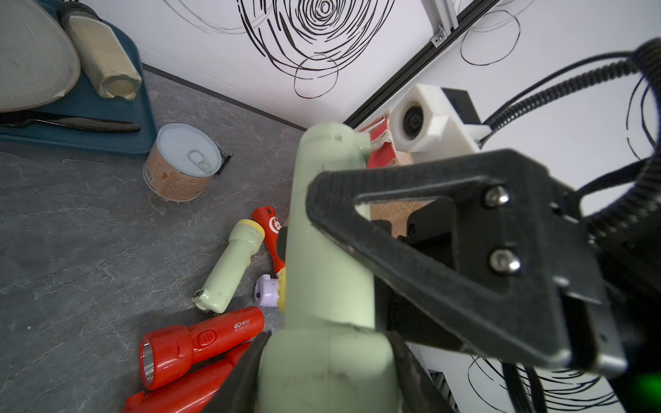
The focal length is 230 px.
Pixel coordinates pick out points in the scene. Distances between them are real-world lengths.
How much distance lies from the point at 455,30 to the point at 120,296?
809 mm

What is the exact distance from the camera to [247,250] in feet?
1.05

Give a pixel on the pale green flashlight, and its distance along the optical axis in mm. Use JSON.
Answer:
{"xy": [328, 258], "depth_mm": 80}

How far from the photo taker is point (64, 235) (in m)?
0.22

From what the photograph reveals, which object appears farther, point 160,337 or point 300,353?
point 160,337

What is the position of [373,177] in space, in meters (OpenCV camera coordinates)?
(0.016, -0.010, 0.080)

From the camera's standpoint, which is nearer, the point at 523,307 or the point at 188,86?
the point at 523,307

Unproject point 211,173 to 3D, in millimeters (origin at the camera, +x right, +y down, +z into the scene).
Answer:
(-153, -43, 304)

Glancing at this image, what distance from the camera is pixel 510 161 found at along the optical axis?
83mm

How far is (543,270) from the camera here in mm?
68

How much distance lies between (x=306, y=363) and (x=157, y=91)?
1.517 feet

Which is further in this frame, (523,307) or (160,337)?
(160,337)

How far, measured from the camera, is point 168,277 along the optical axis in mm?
270

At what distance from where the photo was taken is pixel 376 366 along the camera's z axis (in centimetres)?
6.5

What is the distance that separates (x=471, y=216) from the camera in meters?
0.09

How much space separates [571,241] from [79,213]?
37.6cm

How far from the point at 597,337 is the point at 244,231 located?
0.32 meters

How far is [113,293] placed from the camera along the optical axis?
9.05 inches
